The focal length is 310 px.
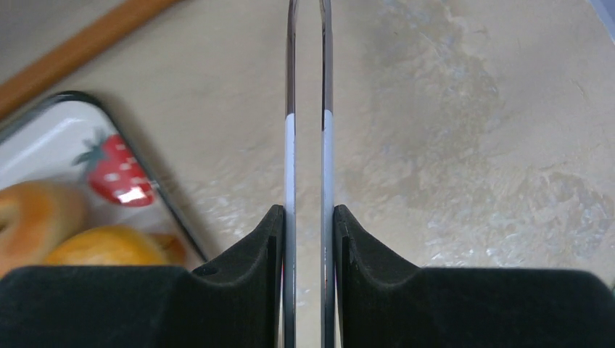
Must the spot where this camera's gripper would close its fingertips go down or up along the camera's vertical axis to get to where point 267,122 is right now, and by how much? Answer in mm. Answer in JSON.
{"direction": "up", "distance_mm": 65}

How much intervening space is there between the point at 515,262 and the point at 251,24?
31.1 cm

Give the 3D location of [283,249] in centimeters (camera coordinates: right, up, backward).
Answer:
(-1.1, -2.8, -12.1)

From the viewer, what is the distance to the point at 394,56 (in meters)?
0.276

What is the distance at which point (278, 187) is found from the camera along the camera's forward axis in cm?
27.4

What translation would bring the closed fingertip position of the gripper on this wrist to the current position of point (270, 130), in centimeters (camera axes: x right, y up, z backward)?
(-3.7, 5.8, -12.7)

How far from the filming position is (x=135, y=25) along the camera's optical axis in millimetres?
274

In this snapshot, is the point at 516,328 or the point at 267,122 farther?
the point at 267,122

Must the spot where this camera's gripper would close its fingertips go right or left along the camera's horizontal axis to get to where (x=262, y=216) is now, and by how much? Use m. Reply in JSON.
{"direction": "left", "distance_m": 0.043}

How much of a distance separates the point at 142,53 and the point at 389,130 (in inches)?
9.22

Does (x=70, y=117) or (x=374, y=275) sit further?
(x=70, y=117)

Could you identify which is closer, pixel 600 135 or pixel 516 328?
pixel 516 328

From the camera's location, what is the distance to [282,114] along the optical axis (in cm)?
27.7

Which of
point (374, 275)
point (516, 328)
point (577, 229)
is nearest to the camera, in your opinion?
point (516, 328)

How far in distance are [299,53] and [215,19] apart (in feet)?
0.274

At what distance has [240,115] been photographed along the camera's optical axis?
279mm

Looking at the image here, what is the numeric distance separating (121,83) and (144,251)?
16.2cm

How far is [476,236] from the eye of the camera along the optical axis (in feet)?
0.872

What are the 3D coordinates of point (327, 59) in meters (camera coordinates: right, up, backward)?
(0.013, 0.105, -0.277)

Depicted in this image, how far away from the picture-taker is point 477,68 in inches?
10.71

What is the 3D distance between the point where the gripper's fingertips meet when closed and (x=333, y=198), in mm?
124

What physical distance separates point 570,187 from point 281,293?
0.279 metres

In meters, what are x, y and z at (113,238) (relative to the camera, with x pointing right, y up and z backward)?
(-0.140, -0.042, -0.217)

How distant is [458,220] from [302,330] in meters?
0.164

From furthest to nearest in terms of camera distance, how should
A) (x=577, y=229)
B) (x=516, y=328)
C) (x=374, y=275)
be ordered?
(x=577, y=229) → (x=374, y=275) → (x=516, y=328)

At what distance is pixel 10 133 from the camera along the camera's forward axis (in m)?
0.279

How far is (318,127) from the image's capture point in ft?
0.903
